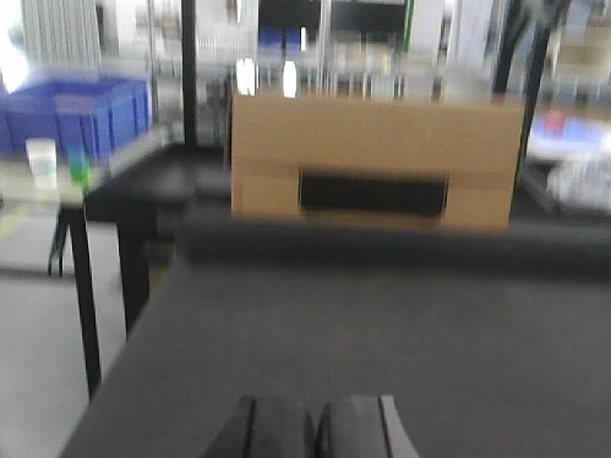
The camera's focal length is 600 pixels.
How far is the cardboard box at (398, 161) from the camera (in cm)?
94.7
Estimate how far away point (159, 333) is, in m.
0.79
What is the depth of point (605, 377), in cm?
73.9
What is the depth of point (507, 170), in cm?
95.7
